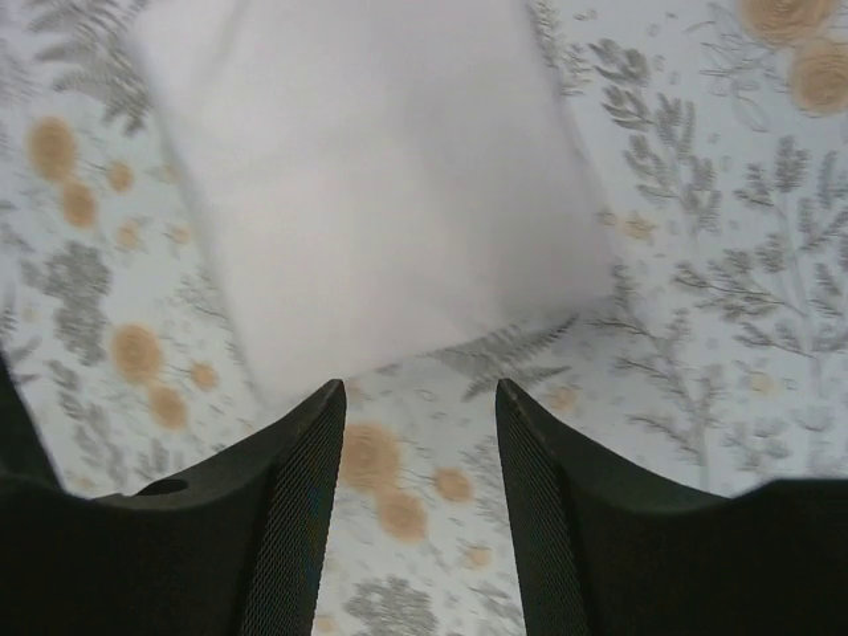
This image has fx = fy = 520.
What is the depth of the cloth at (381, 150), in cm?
30.4
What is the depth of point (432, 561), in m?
0.311
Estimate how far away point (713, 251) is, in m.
0.251
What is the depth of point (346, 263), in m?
0.300
